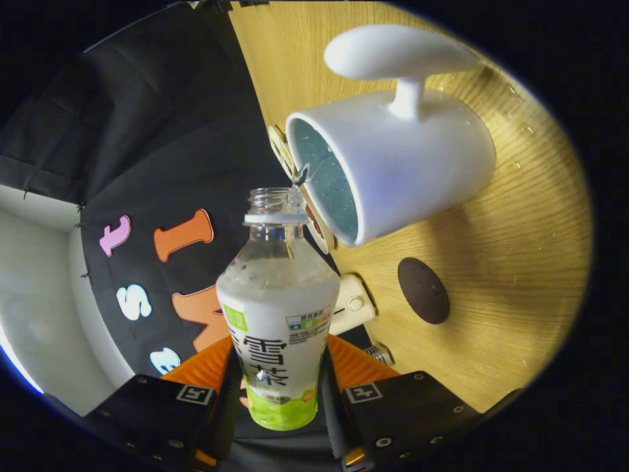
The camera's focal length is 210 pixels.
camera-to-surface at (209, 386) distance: 6.5 cm
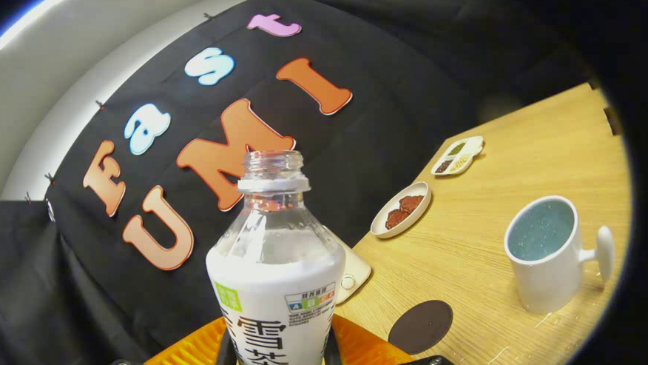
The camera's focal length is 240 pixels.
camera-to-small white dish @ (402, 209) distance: 64.9 cm
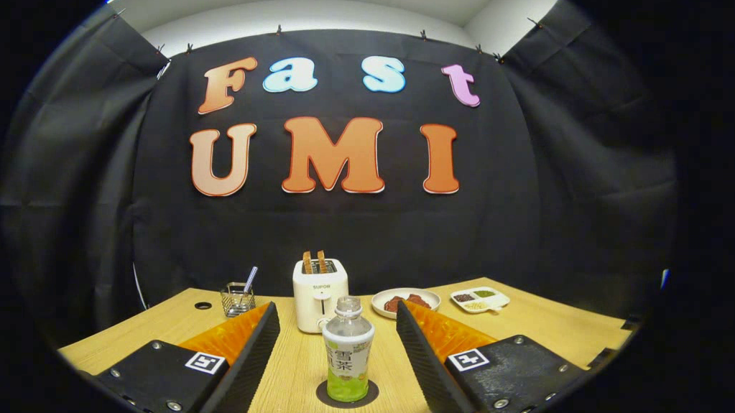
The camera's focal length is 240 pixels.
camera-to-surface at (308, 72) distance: 80.7 cm
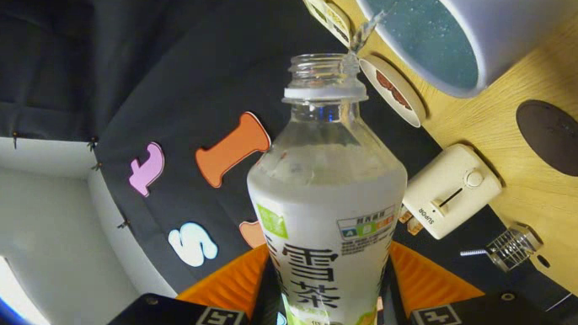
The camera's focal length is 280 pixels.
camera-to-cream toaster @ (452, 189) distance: 38.7 cm
